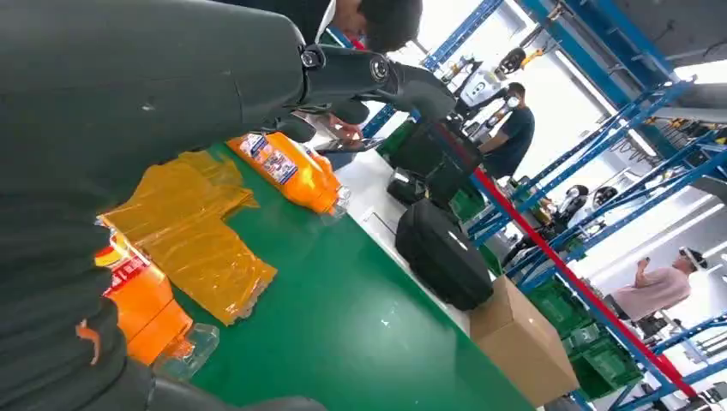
Q1. Is the spot at pixel <477, 293> nearer the camera than the spot at pixel <496, 80> is? Yes or no?
A1. Yes.

Q2. how far is the spot at pixel <465, 80> from the spot at pixel <496, 80> in real life
Use meters. Digits only.
A2. 0.25

Q3. Range to the spot at pixel <495, 109> (meters)? Digits only.
A3. 3.02

Q4. Is the spot at pixel <465, 80> farther from the camera than the spot at pixel <425, 239>? Yes or no?
A4. Yes.

Q5. How much distance separates the camera from the spot at pixel <449, 129> (meters)? Digits only.
A5. 2.11

